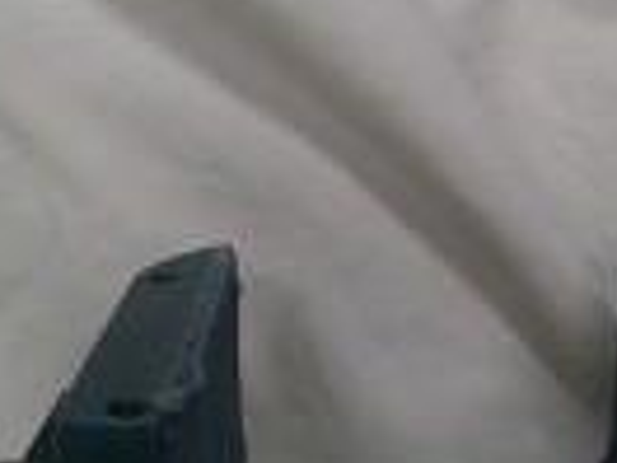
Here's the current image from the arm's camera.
* **further back: the spot at (296, 292) or the spot at (212, 292):** spot at (296, 292)
* **the spot at (30, 343) depth (from camera) (m):** 0.149
* **nearest to cam (the spot at (511, 240)|the spot at (156, 409)):** spot at (156, 409)
* **viewer distance to the spot at (376, 123) (m):** 0.156
* **depth of the wrinkled cloth at (366, 25) (m):** 0.158
* **lens-to-spot at (437, 385) distance (m):** 0.143
* **the wrinkled cloth at (366, 25) → the spot at (437, 385) length (m):** 0.056
